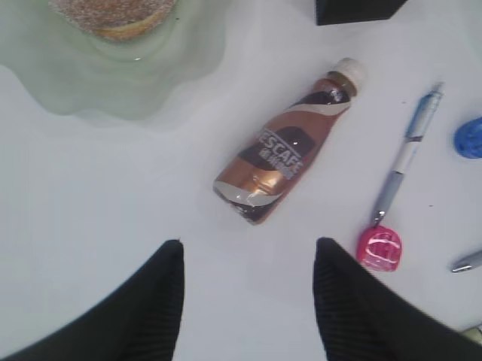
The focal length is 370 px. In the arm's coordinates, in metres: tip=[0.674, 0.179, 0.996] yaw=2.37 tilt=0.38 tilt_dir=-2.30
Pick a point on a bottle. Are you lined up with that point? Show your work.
Bottle: at (266, 169)
Going straight down, the gripper lands at: (248, 209)
Gap right in the picture ≈ 0.015 m
Gap up in the picture ≈ 0.032 m
Picture right, in the arm's axes = (cos(yaw), sin(yaw)) = (cos(2.37), sin(2.37)) = (-0.717, 0.697)
Picture up, in the arm's axes = (-sin(yaw), cos(yaw)) = (-0.697, -0.717)
Move = gap right × picture right + gap up × picture up = 0.015 × (-0.717, 0.697) + 0.032 × (-0.697, -0.717) = (-0.033, -0.012) m
New position = tip + move = (0.674, 0.179) + (-0.033, -0.012) = (0.641, 0.167) m
Distance to move = √((-0.033)² + (-0.012)²) = 0.035 m
Lined up (within 0.02 m)? 0.035 ≥ 0.02, so no
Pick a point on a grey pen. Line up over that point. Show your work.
Grey pen: at (429, 103)
Going straight down, the gripper lands at: (248, 209)
Gap right in the picture ≈ 0.168 m
Gap up in the picture ≈ 0.097 m
Picture right, in the arm's axes = (cos(yaw), sin(yaw)) = (cos(2.37), sin(2.37)) = (-0.717, 0.697)
Picture up, in the arm's axes = (-sin(yaw), cos(yaw)) = (-0.697, -0.717)
Move = gap right × picture right + gap up × picture up = 0.168 × (-0.717, 0.697) + 0.097 × (-0.697, -0.717) = (-0.188, 0.048) m
New position = tip + move = (0.674, 0.179) + (-0.188, 0.048) = (0.486, 0.227) m
Distance to move = √((-0.188)² + 0.048²) = 0.194 m
Already lined up (within 0.02 m)? 0.194 ≥ 0.02, so no
